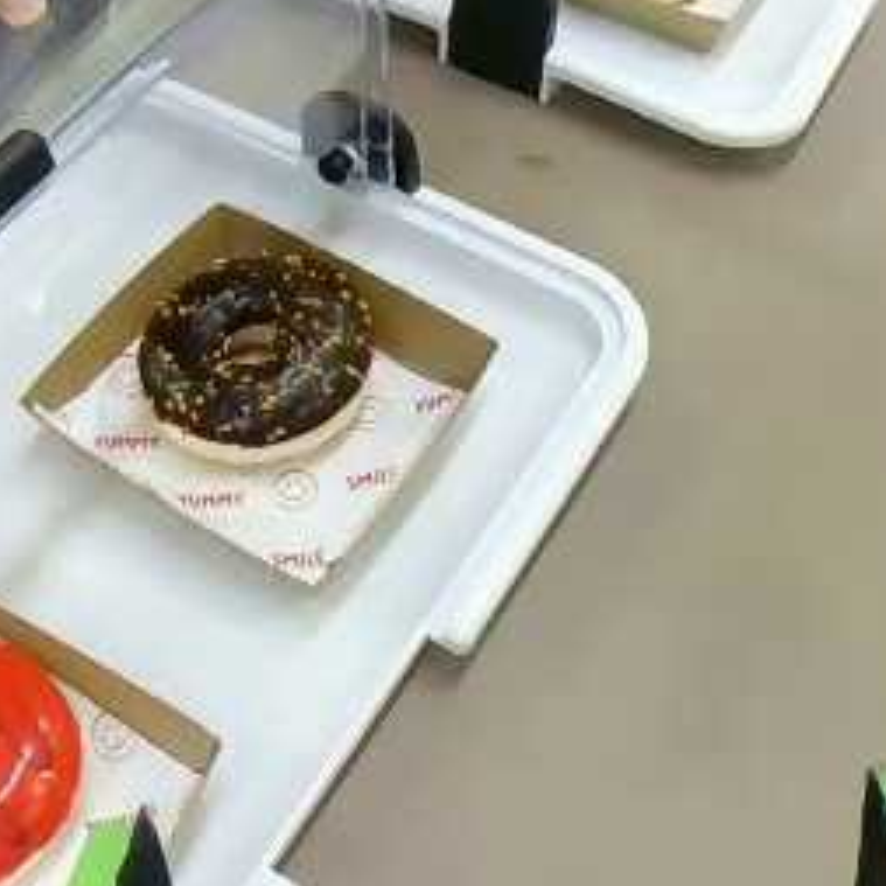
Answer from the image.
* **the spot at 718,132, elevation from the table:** 3 centimetres
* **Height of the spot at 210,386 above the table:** 4 centimetres
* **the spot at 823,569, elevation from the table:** 0 centimetres
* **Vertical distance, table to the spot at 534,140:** 0 centimetres
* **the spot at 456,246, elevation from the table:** 2 centimetres
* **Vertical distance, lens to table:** 43 centimetres
